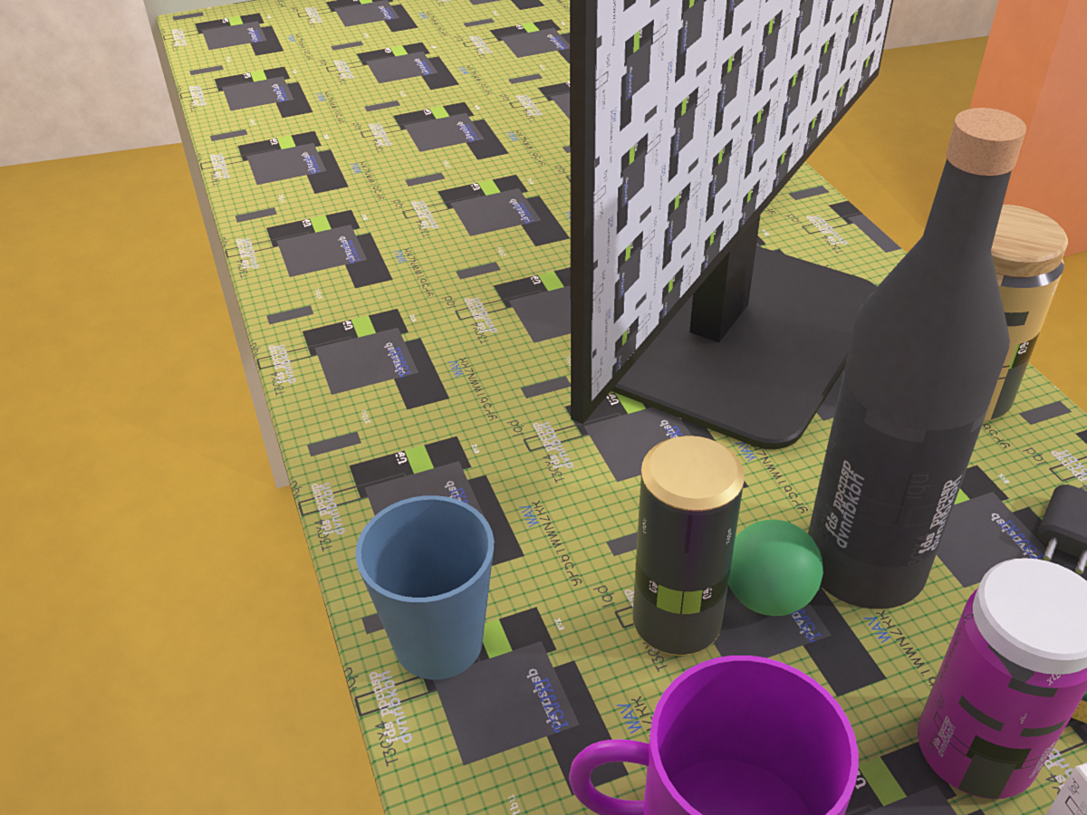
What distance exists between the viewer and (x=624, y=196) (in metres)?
0.55

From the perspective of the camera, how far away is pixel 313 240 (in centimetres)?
95.7

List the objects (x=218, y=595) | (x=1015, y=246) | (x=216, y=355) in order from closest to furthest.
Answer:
(x=1015, y=246) → (x=218, y=595) → (x=216, y=355)

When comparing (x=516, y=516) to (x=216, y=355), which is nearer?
(x=516, y=516)

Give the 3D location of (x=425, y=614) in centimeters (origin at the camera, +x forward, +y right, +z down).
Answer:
(56.4, -6.2, 10.8)

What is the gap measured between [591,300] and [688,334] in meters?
0.28

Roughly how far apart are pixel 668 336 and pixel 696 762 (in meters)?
0.36

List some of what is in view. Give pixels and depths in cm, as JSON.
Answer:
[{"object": "charger", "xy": [1066, 524], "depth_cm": 67.3}, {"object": "ball", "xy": [774, 568], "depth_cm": 61.3}]

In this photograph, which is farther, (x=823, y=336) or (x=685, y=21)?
(x=823, y=336)

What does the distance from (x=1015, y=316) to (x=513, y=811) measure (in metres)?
0.44

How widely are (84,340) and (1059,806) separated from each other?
84.52 inches

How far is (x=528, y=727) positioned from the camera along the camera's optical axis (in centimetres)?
59.8

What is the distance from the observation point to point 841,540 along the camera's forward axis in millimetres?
628

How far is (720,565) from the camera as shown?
579 mm

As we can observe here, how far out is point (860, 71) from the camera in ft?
2.85

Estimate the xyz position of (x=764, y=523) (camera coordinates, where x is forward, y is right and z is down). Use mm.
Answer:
(633, 130, 68)

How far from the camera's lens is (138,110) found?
2735 mm

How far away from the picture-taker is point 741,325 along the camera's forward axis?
840 mm
